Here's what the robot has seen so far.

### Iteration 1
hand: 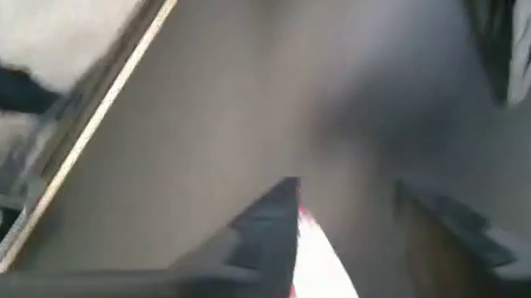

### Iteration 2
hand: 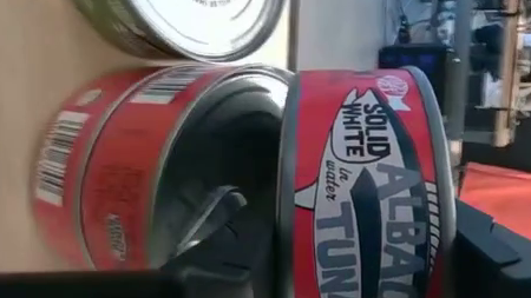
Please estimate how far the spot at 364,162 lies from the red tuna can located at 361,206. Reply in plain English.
Taking depth into account, the spot at 364,162 and the red tuna can located at 361,206 are 0.9 cm apart.
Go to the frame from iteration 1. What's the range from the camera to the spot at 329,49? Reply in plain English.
The spot at 329,49 sits 33.9 cm from the camera.
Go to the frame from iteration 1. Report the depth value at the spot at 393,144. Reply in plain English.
The depth of the spot at 393,144 is 31.0 cm.
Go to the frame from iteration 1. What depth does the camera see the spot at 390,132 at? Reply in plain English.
Seen from the camera, the spot at 390,132 lies at a depth of 31.3 cm.
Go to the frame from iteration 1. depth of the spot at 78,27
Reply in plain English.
Looking through the camera, the spot at 78,27 is about 136.7 cm away.
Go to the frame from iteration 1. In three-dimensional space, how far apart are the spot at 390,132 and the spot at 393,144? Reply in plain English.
The spot at 393,144 lies at a distance from the spot at 390,132 of about 1.1 cm.
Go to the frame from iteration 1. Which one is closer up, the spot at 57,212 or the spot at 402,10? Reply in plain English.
Of the spot at 402,10 and the spot at 57,212, the one nearer the lens is the spot at 57,212.
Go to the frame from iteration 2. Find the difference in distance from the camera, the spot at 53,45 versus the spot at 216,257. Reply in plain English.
The camera's distance to the spot at 53,45 is greater than its distance to the spot at 216,257 by 6.4 cm.
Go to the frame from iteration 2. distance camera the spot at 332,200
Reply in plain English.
Along the camera's viewing axis, the spot at 332,200 is 7.5 cm out.
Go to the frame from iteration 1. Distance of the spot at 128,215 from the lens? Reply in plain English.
Looking through the camera, the spot at 128,215 is about 29.9 cm away.
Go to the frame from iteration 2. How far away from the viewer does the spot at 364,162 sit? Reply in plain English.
The spot at 364,162 is at a depth of 7.6 cm.
